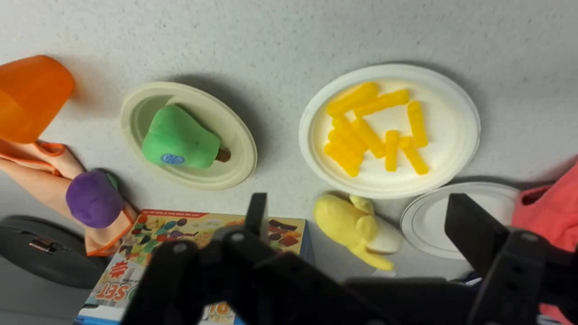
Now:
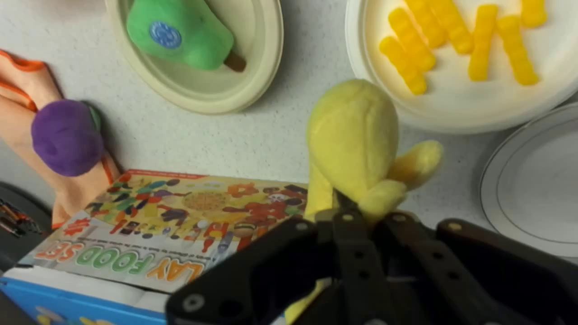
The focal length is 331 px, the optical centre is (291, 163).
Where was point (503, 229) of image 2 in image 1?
[418, 247]
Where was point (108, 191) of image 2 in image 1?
[133, 233]
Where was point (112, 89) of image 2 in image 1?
[124, 162]
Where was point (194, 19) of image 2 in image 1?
[192, 145]
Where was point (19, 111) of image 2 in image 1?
[48, 179]
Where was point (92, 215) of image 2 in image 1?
[127, 257]
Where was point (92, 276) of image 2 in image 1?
hidden
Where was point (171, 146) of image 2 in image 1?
[177, 196]
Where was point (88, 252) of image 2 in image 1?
[134, 290]
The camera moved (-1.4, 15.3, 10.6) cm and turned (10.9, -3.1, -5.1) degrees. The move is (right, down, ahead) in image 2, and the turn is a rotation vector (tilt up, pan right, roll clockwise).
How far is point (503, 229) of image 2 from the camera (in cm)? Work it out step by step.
Match in image 1: (418, 247)
Lens distortion: small
Without the rotation = (418, 247) rotated by (-10.9, 3.1, 5.1) degrees = (438, 335)
Parallax in y = 335 − 229 = 106 px
Pixels from centre = 335 − 163 = 172 px
Depth = (focal length × move down − pixels from centre × move ahead) ÷ parallax = (331 × 15.3 − 172 × 10.6) ÷ 106 = (5064.3 − 1823.2) ÷ 106 = 3241.1 ÷ 106 = 30.6 cm
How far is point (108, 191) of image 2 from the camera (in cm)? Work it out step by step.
Match in image 1: (133, 233)
Lens distortion: small
Without the rotation = (133, 233) rotated by (-10.9, 3.1, 5.1) degrees = (138, 285)
Parallax in y = 285 − 191 = 94 px
Pixels from centre = 285 − 163 = 122 px
Depth = (focal length × move down − pixels from centre × move ahead) ÷ parallax = (331 × 15.3 − 122 × 10.6) ÷ 94 = (5064.3 − 1293.2) ÷ 94 = 3771.1 ÷ 94 = 40.1 cm
